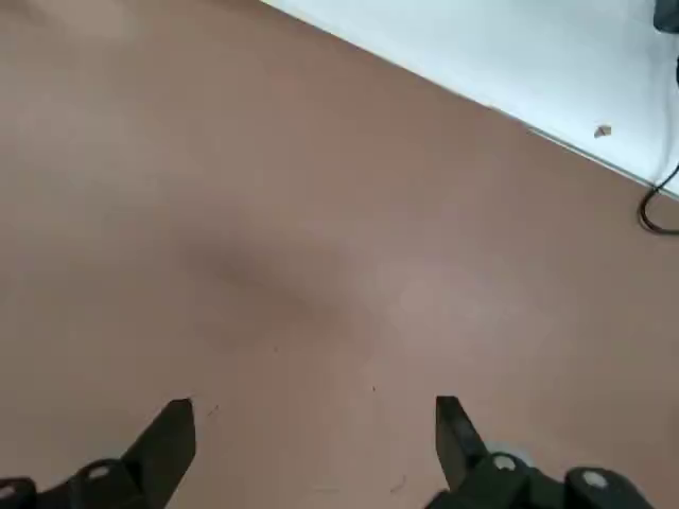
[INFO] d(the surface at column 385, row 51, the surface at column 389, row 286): 24.1 centimetres
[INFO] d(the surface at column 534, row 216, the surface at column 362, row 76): 22.3 centimetres
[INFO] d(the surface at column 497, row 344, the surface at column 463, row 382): 5.0 centimetres
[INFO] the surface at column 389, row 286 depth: 40.7 centimetres
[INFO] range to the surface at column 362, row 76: 41.6 centimetres
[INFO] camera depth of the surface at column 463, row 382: 40.3 centimetres
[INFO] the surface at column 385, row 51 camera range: 41.8 centimetres
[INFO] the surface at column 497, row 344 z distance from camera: 40.4 centimetres
